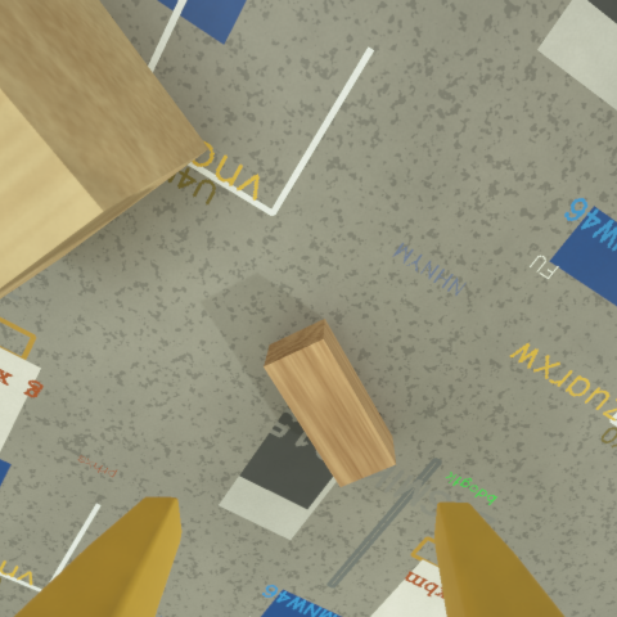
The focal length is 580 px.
### need to line up on the block seen at (34, 142), how much each way
Report lengths in centimeters.
Left: 3.7 cm, up: 7.8 cm.

### Advance the TCP 9 cm along its approach direction: would it remain short of the block seen at (330, 402)? Write 1 for yes and 0 for no.
0

### How far to go forward till I'm level with the spot at (147, 278) in centimeters?
6.4 cm.

### How much approach distance remains between the fingertips and the spot at (615, 501) in centimeters?
6.7 cm.

### how far is the block seen at (330, 402) off the gripper centerline, left or right in centimeters?
Right: 0.3 cm.

### How far is the spot at (147, 278) displaced sideways from the gripper fingers in centimeters?
Left: 5.1 cm.

### Tell me the distance from the viewpoint to the block seen at (34, 142). Report lengths in centimeters.
8.4 cm.

